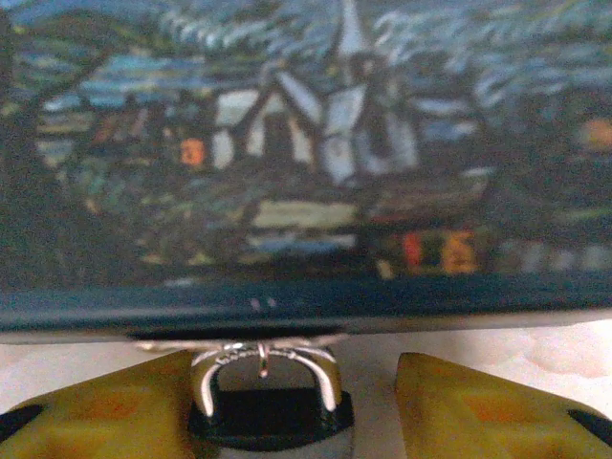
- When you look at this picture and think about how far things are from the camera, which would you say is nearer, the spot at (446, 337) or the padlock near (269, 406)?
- The padlock near (269, 406).
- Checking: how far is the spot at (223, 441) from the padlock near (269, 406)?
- 1.1 cm.
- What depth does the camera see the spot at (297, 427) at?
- 6.8 cm.
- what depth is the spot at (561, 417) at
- 6.2 cm.
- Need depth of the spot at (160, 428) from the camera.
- 6.4 cm.
